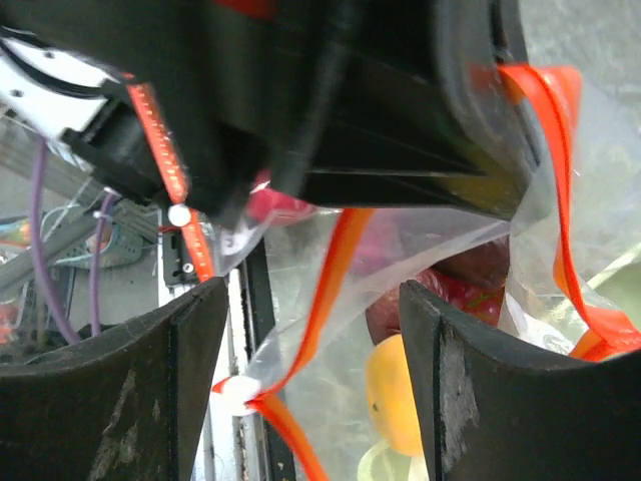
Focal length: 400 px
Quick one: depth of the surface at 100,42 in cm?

6.1 centimeters

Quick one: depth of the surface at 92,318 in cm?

39.7 centimeters

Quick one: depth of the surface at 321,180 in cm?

10.9 centimeters

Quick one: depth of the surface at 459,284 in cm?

27.3 centimeters

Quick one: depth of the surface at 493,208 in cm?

11.7 centimeters

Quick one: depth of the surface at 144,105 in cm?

29.5 centimeters

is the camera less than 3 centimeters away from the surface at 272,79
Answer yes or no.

no

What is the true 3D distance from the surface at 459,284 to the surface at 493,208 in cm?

16.7 centimeters

